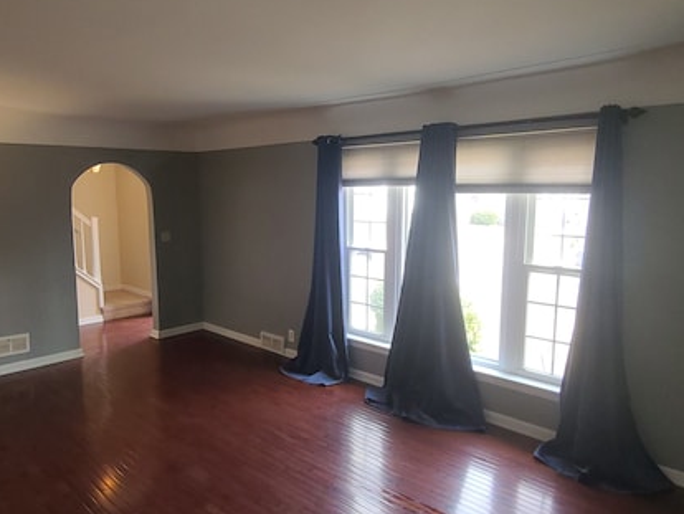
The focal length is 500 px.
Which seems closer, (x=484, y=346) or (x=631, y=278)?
(x=631, y=278)

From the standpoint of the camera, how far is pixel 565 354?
3.57 metres

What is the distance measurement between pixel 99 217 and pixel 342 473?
6530 mm

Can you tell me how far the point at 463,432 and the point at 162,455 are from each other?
2.16m

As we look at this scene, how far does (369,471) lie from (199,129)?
172 inches

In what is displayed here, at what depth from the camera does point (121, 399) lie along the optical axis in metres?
4.10

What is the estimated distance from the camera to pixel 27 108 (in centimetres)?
427

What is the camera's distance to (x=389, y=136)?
417 centimetres

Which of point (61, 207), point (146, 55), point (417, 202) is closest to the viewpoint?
point (146, 55)

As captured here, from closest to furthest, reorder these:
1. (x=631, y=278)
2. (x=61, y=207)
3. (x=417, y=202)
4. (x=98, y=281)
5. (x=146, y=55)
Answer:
(x=146, y=55), (x=631, y=278), (x=417, y=202), (x=61, y=207), (x=98, y=281)

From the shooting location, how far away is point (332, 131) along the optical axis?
4614 mm

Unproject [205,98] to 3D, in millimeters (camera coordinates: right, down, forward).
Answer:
(-1120, -1287, 3978)

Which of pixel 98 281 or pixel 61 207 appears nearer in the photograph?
pixel 61 207

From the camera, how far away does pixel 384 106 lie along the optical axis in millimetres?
4218

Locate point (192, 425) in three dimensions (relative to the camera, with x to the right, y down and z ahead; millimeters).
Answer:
(-1150, 1289, 3677)

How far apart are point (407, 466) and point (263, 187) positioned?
3237mm

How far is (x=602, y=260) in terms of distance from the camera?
3.16m

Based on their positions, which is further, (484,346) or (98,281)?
(98,281)

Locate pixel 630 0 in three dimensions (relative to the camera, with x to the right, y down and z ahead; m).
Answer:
(1.16, -1.04, 2.14)

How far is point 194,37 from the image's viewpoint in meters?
2.41

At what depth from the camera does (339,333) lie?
4.69 metres

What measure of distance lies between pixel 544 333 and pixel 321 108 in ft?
8.90

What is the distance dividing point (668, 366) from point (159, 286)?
497 centimetres
